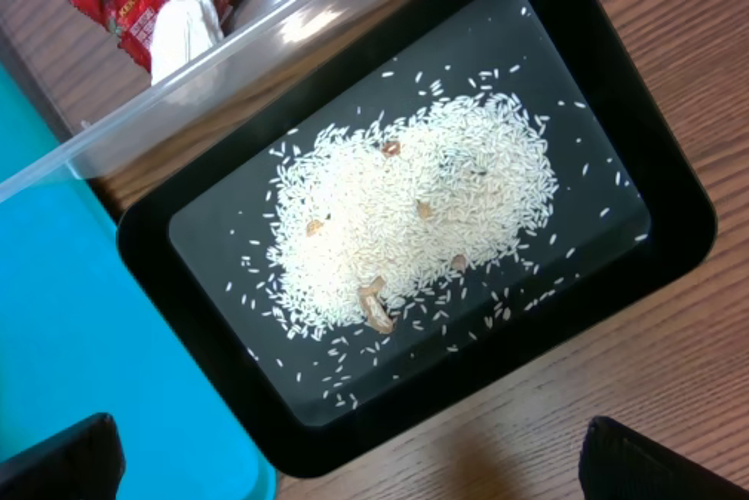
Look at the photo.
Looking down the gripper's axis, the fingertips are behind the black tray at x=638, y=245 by 18.9 cm.
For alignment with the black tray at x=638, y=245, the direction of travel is right.
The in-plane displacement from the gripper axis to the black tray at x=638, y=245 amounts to 16.8 cm right and 3.5 cm down.
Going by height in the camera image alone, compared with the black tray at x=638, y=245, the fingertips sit lower.
